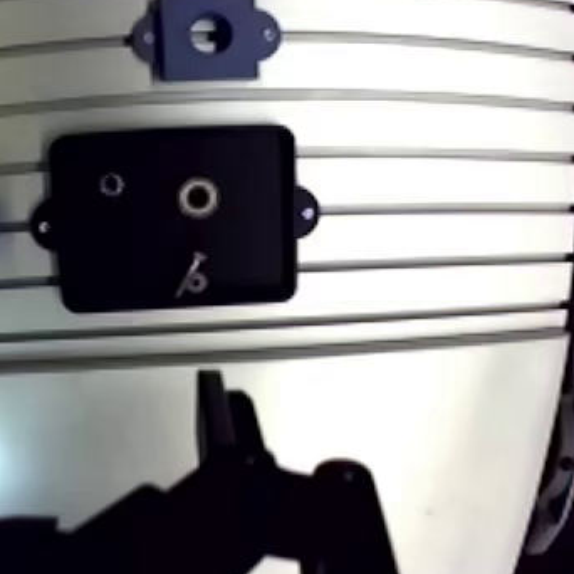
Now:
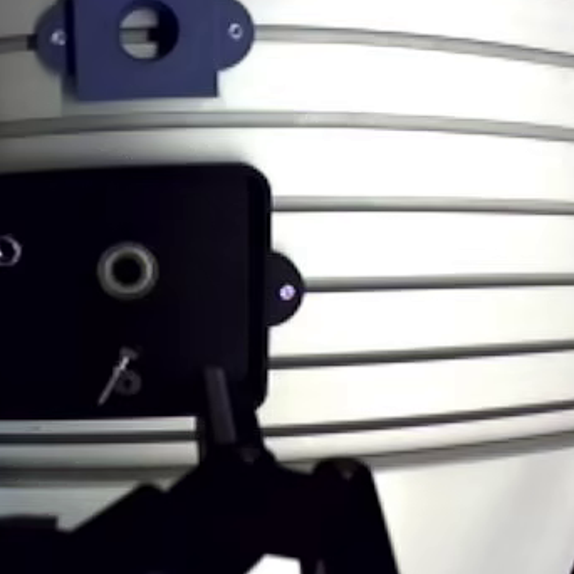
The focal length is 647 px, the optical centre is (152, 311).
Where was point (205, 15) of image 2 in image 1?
[249, 24]
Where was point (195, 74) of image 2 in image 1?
[242, 63]
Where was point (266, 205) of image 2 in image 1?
[292, 153]
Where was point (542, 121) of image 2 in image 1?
[488, 92]
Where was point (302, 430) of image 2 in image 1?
[323, 320]
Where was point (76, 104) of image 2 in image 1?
[161, 83]
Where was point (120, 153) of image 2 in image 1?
[191, 117]
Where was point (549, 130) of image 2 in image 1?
[494, 98]
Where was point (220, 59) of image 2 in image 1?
[259, 53]
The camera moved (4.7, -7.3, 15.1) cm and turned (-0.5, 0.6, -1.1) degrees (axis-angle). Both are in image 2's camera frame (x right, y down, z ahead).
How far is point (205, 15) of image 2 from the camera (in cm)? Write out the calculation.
Same point in image 1: (249, 24)
Lens distortion: too large to triangulate
Depth ~ 31.1 cm
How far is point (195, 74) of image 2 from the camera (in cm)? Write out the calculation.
Same point in image 1: (242, 63)
Lens distortion: too large to triangulate
Depth ~ 32.1 cm
